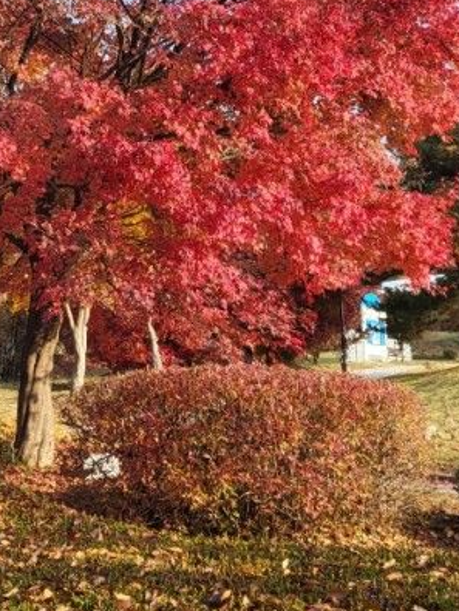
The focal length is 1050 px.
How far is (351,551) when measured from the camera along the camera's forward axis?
6.04m

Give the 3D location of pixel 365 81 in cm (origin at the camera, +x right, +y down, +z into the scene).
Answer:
(120, -199, 920)

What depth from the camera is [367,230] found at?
395 inches

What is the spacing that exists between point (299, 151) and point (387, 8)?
1.84 metres

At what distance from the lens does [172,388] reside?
7.57 meters

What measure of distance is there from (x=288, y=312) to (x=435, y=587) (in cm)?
920

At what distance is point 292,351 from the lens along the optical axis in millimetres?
20363

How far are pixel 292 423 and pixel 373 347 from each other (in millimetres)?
31034

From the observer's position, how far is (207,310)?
31.8ft

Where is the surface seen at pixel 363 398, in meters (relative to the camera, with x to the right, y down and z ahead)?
(0.96, 0.65, 7.69)

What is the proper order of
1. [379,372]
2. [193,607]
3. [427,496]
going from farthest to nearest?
[379,372] > [427,496] > [193,607]

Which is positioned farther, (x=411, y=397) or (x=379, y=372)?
(x=379, y=372)

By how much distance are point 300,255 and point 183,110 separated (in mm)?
1918

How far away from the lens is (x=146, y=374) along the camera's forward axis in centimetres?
798

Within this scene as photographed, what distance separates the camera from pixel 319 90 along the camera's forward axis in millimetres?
8744

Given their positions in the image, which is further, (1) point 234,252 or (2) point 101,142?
(1) point 234,252

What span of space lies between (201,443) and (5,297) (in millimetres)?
4566

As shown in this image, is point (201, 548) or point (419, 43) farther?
point (419, 43)

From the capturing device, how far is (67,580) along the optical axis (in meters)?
4.86

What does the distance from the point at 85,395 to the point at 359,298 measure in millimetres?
14885

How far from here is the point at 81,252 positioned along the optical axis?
8.56m

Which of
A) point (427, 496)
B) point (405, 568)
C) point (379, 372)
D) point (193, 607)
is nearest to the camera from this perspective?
point (193, 607)

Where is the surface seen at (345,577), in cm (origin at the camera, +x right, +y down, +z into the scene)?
(55, 130, 528)
